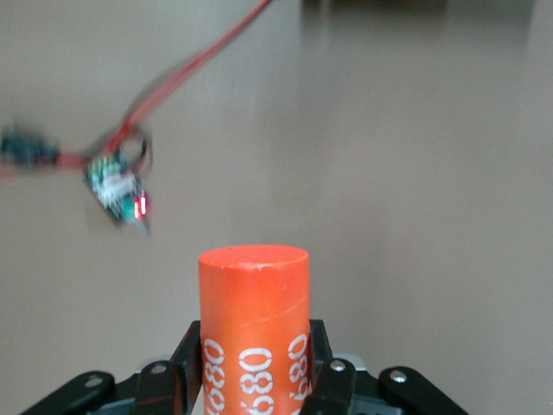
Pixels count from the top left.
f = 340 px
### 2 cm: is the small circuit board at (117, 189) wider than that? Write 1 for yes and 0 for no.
1

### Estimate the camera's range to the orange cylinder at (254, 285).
Around 11.7 cm.

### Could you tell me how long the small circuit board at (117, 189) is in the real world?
Around 7.2 cm.

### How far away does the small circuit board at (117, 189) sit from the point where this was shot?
Around 27.2 cm.

